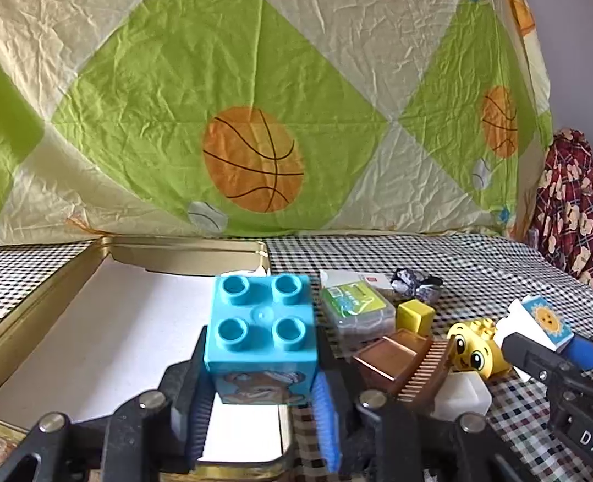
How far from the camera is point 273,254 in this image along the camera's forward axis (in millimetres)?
480

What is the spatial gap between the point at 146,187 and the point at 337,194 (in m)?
0.302

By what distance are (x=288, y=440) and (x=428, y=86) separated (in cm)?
61.0

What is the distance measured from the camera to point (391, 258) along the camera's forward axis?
20.11 inches

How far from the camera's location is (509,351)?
0.161 metres

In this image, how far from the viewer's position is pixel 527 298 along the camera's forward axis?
169 mm

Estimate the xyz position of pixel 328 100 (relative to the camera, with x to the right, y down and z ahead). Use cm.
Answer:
(5.4, -21.9, 49.4)

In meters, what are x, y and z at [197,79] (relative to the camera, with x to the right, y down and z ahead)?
(-0.134, -0.229, 0.421)

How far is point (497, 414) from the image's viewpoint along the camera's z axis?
0.196 meters

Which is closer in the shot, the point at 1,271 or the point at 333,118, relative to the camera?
the point at 1,271

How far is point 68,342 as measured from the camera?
0.219 meters

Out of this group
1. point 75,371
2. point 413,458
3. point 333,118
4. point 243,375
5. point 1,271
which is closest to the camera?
point 413,458

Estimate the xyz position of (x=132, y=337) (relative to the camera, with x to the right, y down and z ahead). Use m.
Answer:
(-0.135, 0.080, 0.248)

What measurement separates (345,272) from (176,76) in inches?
13.63

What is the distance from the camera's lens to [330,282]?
35.3cm

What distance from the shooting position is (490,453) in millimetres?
55

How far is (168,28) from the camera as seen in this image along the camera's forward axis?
0.382 m

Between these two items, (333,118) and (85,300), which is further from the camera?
(333,118)

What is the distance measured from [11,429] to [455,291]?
46.3 cm

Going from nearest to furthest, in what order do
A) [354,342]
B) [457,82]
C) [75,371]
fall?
[75,371] < [354,342] < [457,82]

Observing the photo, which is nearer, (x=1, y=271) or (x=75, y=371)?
(x=75, y=371)

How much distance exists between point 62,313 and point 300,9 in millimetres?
517

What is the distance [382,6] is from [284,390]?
612mm
